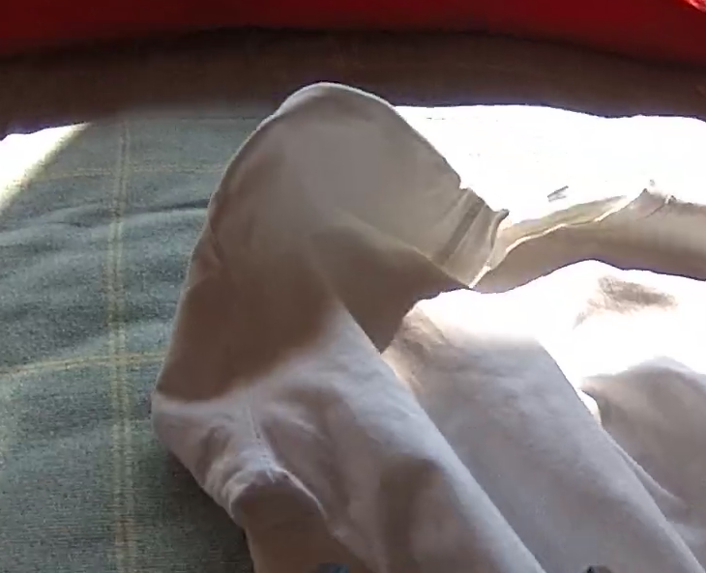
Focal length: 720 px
line length the spot at <282, 514> to the spot at <196, 400> (centimeters) = 6.2
nearest to cam (the spot at <196, 400>|the spot at <453, 174>) = spot at <196, 400>
the spot at <39, 284> range from camera (centimeters) = 32.5
measured depth of the spot at <379, 225> (centimeters) = 30.4
the spot at <282, 514> depth value (centimeters) = 21.9
farther from camera (the spot at <390, 218> vs the spot at <225, 568>) = spot at <390, 218>
Euclidean distance the spot at <453, 174> to the spot at <379, 225> (centimeters) = 4.2
